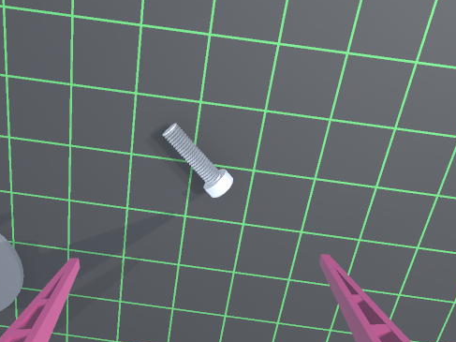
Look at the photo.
If the gripper moves 200 millimeters in the direction it points, is it still short of the bolt, or not? Reply YES or NO.
NO.
How far must I push the gripper forward so the fingertips line up with pixel column 18, row 49 (mm)?
99 millimeters.
In this picture, pixel column 18, row 49 is left of the gripper or right?
Left.
